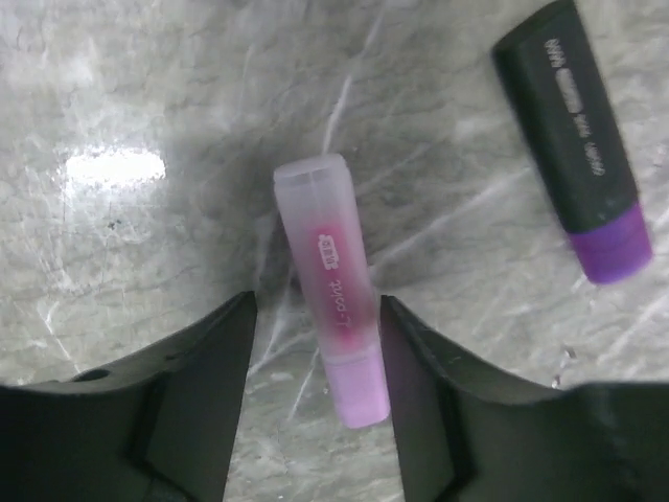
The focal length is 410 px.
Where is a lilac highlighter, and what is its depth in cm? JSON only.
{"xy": [333, 288], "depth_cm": 13.7}
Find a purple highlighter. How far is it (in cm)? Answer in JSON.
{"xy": [580, 136], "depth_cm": 12.5}
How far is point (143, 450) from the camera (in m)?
0.06
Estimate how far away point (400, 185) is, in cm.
13.9
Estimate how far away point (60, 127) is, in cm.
11.1
